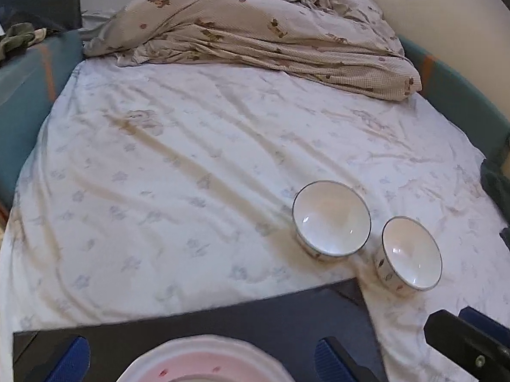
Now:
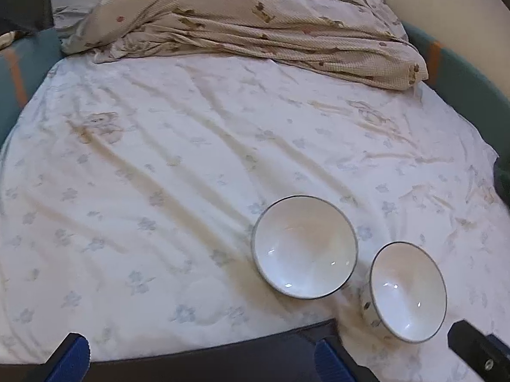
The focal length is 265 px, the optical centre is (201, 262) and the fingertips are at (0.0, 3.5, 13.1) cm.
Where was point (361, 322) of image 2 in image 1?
[377, 279]
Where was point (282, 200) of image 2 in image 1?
[311, 184]
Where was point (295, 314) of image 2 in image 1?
[325, 273]
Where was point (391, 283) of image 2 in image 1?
[397, 249]
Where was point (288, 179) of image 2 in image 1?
[312, 171]
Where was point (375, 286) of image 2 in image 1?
[386, 247]
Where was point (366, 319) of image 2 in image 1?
[380, 276]
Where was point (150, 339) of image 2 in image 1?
[211, 293]
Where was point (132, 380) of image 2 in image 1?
[196, 329]
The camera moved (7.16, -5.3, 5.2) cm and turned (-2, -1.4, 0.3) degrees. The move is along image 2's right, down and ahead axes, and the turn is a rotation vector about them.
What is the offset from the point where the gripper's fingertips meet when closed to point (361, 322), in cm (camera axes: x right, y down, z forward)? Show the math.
Same point in image 1: (377, 279)
Lens distortion: too large to triangulate
Depth ≈ 24.4 cm
Right of the camera ≈ 17.4 cm
Down from the camera ≈ 6.6 cm
Offset = (right, down, depth) − fingertips = (17.4, 6.6, 24.4) − (0.0, 3.5, 13.1) = (17.4, 3.1, 11.3) cm
Would the fingertips close on that exact spot? no
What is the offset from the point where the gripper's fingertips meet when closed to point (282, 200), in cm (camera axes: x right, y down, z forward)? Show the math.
Same point in image 1: (311, 184)
Lens distortion: too large to triangulate
Depth ≈ 26.5 cm
Right of the camera ≈ 8.6 cm
Down from the camera ≈ -6.5 cm
Offset = (right, down, depth) − fingertips = (8.6, -6.5, 26.5) − (0.0, 3.5, 13.1) = (8.6, -10.0, 13.4) cm
Would the fingertips close on that exact spot? no
